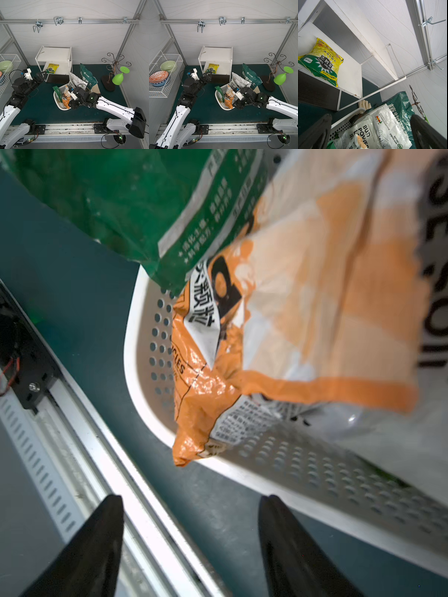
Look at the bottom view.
pixel column 114, row 282 vs the basket located at column 135, row 366, which is further away -> pixel column 114, row 282
pixel column 2, row 396 vs pixel column 227, row 200, which is further away -> pixel column 2, row 396
pixel column 168, row 250 vs pixel column 136, row 446, which is further away -> pixel column 136, row 446
pixel column 112, row 178 vs pixel column 331, row 531, which is further away -> pixel column 331, row 531
